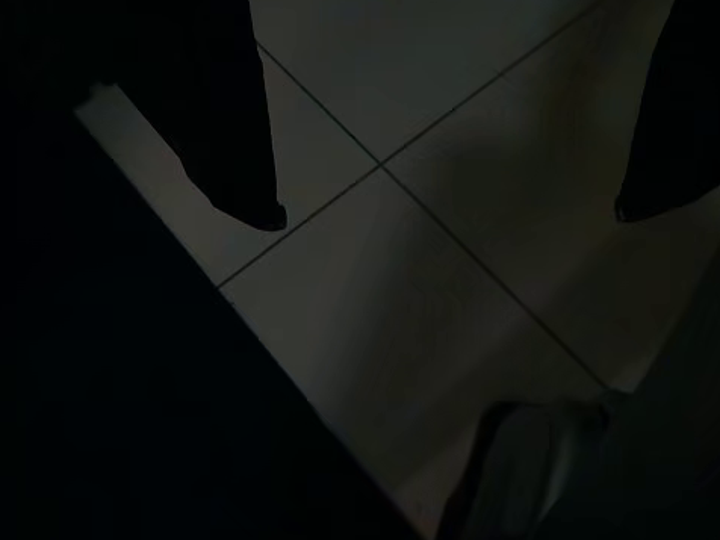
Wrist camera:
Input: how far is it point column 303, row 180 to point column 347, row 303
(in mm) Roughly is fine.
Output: About 162 mm.
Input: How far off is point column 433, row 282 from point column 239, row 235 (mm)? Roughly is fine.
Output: About 224 mm.
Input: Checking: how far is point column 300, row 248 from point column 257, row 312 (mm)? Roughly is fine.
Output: About 84 mm.
